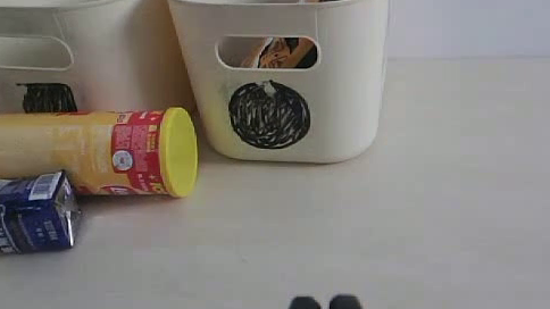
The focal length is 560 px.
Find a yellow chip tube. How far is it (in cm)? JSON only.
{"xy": [84, 153], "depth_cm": 42.1}
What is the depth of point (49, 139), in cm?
42.5
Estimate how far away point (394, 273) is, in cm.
37.5
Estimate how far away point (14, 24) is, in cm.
42.7
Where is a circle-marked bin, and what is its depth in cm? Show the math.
Position in the image: (311, 107)
Edges: (182, 49), (384, 49)
Size in the image = 384 - 182 = 202 px
Actual size ≈ 16.1 cm
Depth = focal length × actual size / size in the image = 560 × 16.1 / 202 = 44.6 cm
